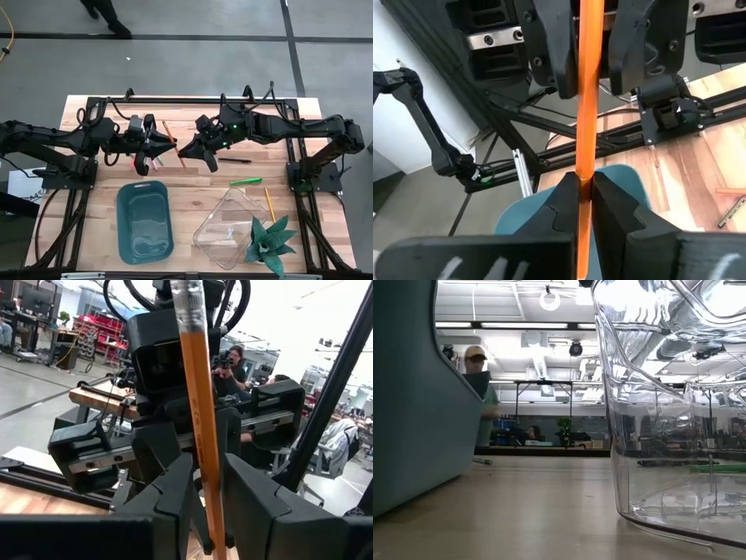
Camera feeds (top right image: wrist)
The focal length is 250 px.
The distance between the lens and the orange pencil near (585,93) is nine centimetres.
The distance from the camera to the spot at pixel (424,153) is three hundred forty centimetres.
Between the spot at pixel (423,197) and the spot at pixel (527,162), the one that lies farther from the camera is the spot at pixel (423,197).
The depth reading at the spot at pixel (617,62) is eight centimetres.
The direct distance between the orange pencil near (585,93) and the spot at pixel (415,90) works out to seventy-three centimetres.
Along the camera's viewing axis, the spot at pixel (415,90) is sixty-nine centimetres out.
